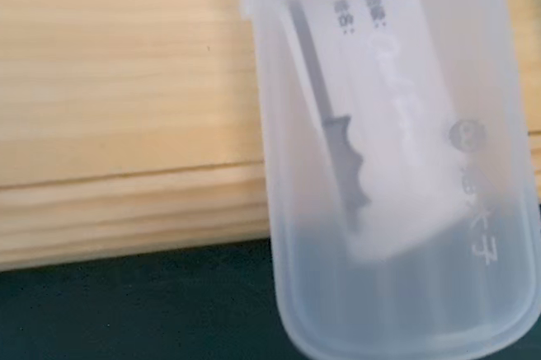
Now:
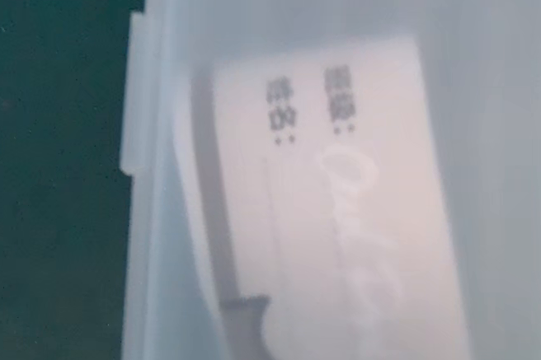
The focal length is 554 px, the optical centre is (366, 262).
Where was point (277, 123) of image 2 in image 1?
moved
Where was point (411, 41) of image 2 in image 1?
moved
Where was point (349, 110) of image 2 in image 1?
moved
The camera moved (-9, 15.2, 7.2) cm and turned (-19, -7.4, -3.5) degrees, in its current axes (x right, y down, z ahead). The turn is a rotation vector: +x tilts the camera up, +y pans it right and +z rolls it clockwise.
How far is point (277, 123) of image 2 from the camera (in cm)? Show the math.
In image 1: it moved, so can't triangulate
Depth: about 8.8 cm
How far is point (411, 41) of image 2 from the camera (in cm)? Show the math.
In image 1: it moved, so can't triangulate
Depth: about 9.1 cm
